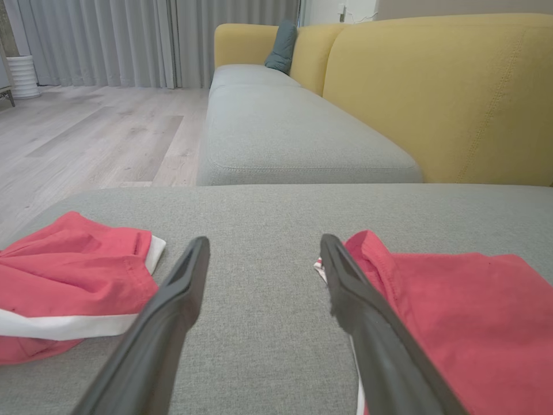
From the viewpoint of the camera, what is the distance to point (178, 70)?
10.946ft

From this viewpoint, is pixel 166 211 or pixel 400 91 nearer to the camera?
pixel 166 211

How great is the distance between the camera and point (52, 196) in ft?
3.51

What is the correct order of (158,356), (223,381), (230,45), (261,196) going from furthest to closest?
(230,45) > (261,196) > (223,381) > (158,356)

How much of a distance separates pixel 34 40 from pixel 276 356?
4.28 meters

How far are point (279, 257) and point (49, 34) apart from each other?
4.12 meters

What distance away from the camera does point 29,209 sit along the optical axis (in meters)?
0.98

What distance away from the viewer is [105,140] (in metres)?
1.66

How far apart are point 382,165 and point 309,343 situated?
1.840 feet

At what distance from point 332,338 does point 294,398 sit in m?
0.06

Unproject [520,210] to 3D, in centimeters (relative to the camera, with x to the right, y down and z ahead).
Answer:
(37.3, 0.5, 43.4)

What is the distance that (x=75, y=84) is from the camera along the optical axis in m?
3.22

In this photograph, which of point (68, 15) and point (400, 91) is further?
point (68, 15)

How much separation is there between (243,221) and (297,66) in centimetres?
200.5

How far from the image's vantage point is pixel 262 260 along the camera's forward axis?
295 millimetres

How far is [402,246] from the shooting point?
32.9 cm

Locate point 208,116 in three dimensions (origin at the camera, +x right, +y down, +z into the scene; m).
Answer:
(-0.250, -0.335, 1.042)

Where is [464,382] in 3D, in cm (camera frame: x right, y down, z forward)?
(12.4, 11.5, 18.1)

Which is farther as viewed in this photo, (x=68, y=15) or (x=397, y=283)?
(x=68, y=15)

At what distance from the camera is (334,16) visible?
87.82 inches

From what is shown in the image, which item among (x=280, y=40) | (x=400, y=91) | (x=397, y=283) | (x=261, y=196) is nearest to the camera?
(x=397, y=283)

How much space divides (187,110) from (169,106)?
241mm

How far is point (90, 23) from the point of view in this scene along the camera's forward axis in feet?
9.70
